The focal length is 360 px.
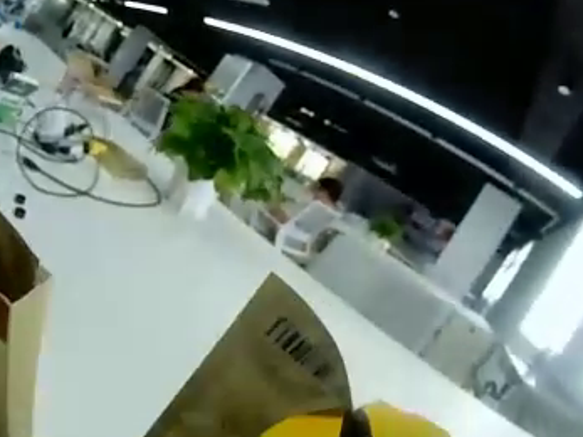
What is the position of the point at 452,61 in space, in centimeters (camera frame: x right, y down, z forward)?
(149.8, -157.2, 298.7)

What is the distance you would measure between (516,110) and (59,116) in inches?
145.18

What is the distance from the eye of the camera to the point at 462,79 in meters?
3.161

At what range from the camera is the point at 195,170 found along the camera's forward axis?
0.853 meters

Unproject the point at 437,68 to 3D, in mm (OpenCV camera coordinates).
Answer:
(1454, -1604, 3269)

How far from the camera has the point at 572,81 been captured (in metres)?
2.044

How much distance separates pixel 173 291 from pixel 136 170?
54.5cm

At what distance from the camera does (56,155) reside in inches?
27.10

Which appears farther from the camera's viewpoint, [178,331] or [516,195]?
[516,195]

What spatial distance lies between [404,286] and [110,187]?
94.8 cm

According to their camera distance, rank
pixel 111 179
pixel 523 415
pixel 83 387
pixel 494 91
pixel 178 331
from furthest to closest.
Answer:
1. pixel 494 91
2. pixel 523 415
3. pixel 111 179
4. pixel 178 331
5. pixel 83 387

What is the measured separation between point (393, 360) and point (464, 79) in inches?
130.13

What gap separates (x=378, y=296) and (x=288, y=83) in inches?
194.17

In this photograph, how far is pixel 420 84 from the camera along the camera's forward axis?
148.29 inches

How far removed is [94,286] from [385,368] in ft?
1.987

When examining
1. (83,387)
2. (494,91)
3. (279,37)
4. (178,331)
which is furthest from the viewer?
(279,37)

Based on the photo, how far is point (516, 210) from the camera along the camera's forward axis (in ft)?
15.022

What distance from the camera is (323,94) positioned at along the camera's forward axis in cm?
534.5

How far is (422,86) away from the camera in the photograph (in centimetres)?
378.3

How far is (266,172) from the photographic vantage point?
0.929 metres

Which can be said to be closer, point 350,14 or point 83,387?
point 83,387

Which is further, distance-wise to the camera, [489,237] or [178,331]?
[489,237]

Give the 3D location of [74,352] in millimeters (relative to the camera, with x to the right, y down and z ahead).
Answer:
(-226, 126, 296)
